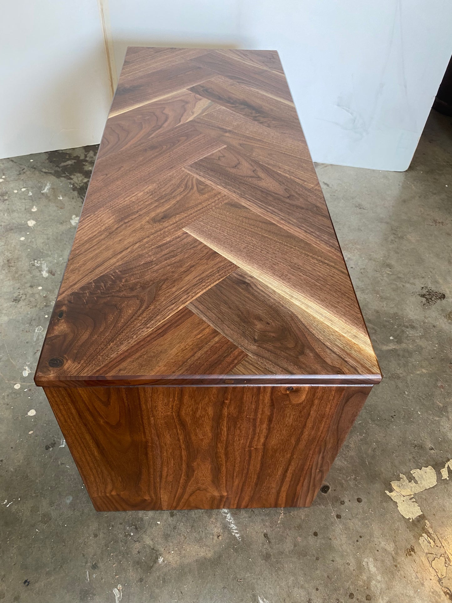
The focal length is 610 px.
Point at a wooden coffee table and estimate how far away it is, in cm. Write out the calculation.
Location: (205, 297)
Edges: (205, 50), (205, 506)
Size in pixels = 506 - 50 = 456 px
Actual size ≈ 88.0 cm
Depth = focal length × actual size / size in pixels = 610 × 88.0 / 456 = 117.7 cm
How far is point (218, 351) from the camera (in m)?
1.029
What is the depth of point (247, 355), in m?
1.025
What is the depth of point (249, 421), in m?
1.102
